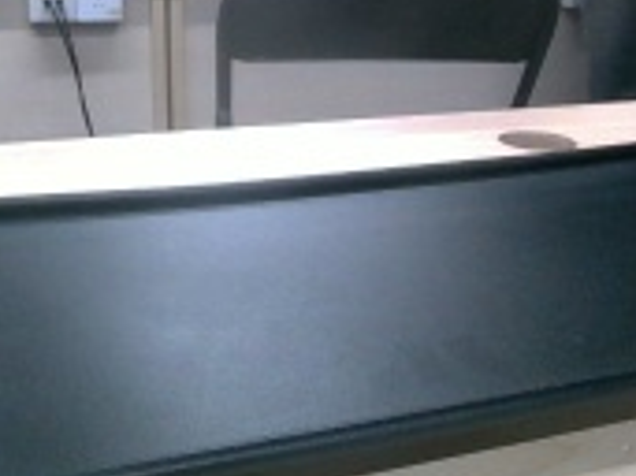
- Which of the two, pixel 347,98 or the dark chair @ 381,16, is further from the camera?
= pixel 347,98
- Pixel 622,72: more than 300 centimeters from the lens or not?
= no
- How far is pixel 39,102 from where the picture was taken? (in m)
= 1.509
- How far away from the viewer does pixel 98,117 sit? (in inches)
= 61.7
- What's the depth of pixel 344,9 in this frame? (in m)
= 1.045
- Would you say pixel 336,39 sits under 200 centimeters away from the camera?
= yes
